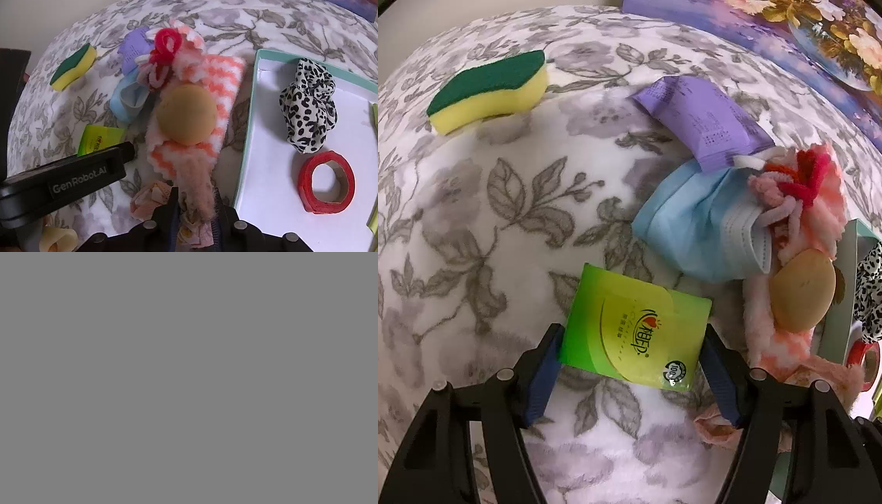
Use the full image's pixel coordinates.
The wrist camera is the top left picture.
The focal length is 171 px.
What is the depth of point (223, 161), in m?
0.149
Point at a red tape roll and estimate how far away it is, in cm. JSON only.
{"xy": [326, 182], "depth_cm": 11.7}
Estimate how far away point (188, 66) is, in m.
0.128
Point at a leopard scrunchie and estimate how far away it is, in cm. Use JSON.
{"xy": [309, 107], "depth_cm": 9.2}
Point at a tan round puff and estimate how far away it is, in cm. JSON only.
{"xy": [187, 114], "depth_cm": 13.1}
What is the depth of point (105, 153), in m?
0.093
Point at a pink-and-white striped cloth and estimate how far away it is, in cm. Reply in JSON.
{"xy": [209, 82], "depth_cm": 14.5}
